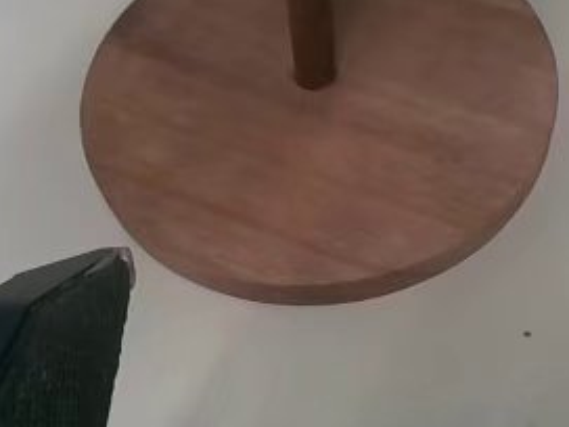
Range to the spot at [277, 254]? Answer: 21.6 cm
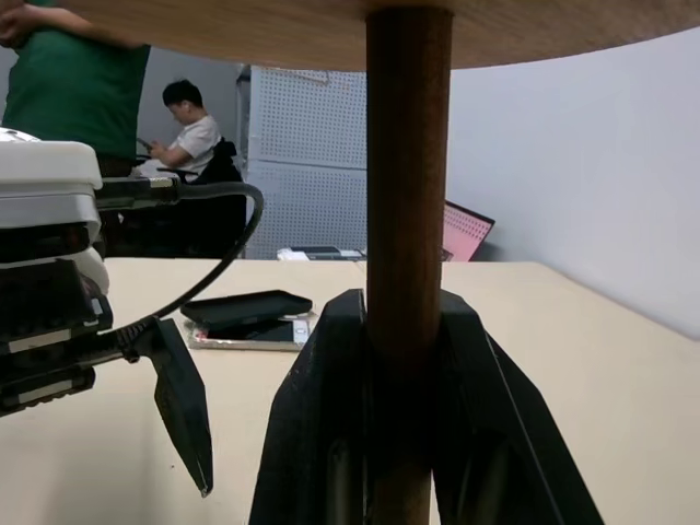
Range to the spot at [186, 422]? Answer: 15.7 cm
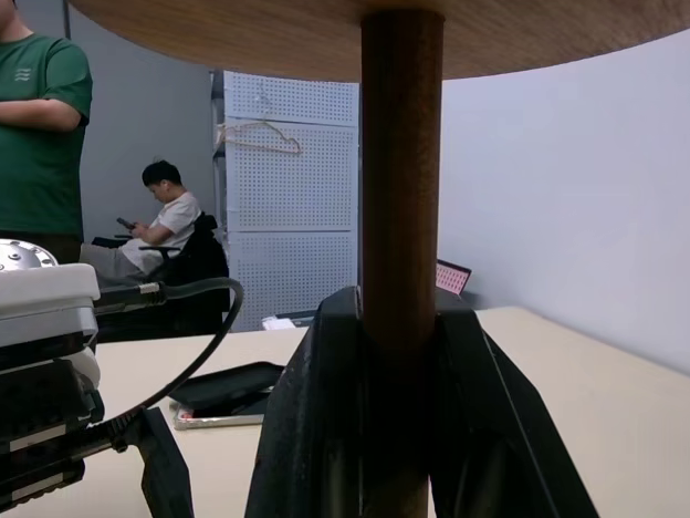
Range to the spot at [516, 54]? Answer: 9.2 cm
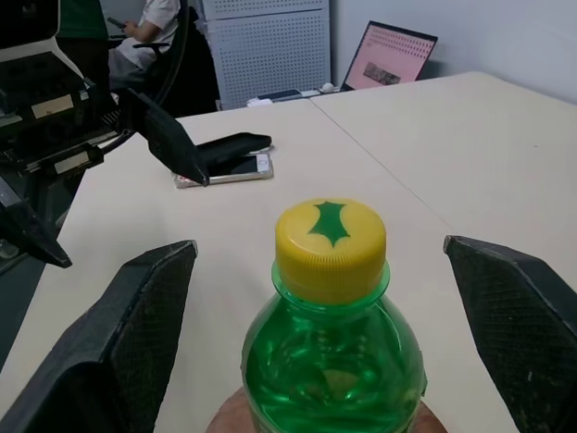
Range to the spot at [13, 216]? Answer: 15.1 cm
